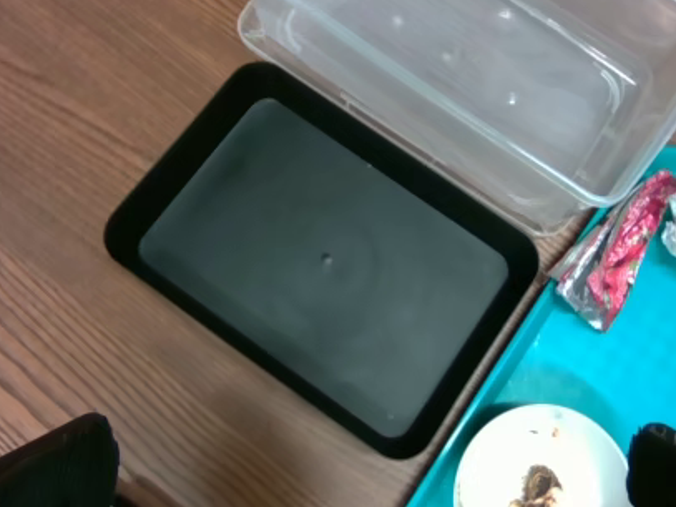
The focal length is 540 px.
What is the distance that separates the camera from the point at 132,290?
0.412m

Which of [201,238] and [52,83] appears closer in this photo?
[201,238]

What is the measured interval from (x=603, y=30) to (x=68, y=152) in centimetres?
44.5

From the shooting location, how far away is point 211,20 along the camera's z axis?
18.12 inches

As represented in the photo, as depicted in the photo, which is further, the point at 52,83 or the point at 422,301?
the point at 52,83

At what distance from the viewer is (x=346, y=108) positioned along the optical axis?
42.9 cm

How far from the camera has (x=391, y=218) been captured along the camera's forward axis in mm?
422

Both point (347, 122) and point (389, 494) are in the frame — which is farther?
point (347, 122)

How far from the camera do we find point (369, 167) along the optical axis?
43.1cm

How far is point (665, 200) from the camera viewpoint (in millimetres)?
393

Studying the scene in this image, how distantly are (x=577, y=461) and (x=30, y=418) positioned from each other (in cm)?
38.8

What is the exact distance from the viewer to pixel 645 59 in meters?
0.425

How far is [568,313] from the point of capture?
40.5 centimetres

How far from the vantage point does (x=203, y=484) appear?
0.384m

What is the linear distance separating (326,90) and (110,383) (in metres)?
0.276

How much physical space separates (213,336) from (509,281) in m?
0.227

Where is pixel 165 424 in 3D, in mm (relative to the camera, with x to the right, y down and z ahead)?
(-122, 122, 392)

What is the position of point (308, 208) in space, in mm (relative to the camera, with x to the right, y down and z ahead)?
(-23, -35, 425)

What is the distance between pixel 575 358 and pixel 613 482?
89 millimetres

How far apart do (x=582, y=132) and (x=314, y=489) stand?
1.152 ft

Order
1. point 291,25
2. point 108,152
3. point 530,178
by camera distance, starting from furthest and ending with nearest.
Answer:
point 108,152, point 291,25, point 530,178

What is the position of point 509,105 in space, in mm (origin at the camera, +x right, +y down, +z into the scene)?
(143, -124, 442)

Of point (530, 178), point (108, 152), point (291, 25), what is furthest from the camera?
point (108, 152)
